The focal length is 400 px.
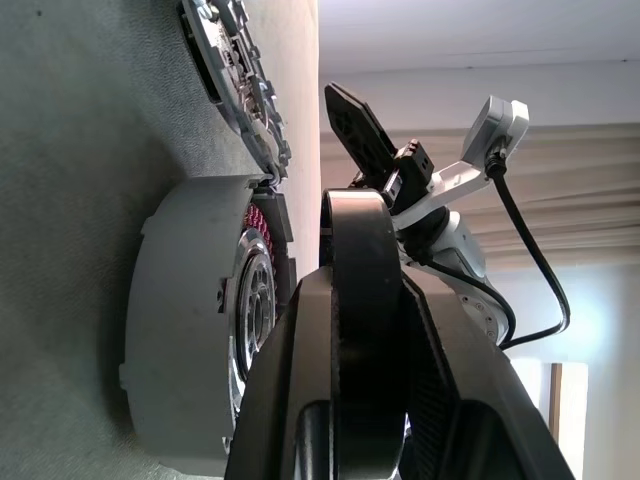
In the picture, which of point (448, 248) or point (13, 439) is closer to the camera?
point (13, 439)

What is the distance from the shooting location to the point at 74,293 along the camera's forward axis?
0.076 m

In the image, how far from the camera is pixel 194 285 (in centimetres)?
9.6

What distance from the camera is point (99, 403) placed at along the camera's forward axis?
0.086 metres

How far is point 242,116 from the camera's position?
5.56 inches

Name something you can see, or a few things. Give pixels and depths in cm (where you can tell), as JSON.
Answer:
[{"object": "rotor", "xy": [250, 301]}, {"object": "housing", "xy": [188, 318], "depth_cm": 9.4}]

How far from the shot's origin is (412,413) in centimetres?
7.4

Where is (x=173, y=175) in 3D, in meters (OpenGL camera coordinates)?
(-0.046, 0.021, -0.122)

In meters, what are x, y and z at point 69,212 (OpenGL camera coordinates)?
(-0.048, 0.006, -0.075)

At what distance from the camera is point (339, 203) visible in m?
0.101

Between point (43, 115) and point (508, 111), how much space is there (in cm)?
24.5

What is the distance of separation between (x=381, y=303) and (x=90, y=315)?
6.1cm

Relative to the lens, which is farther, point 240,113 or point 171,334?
point 240,113

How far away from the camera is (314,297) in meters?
0.079

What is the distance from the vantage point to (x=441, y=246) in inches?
12.07

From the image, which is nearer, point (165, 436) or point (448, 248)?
point (165, 436)

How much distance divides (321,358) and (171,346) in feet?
0.156

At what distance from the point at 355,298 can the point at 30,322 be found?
57 mm
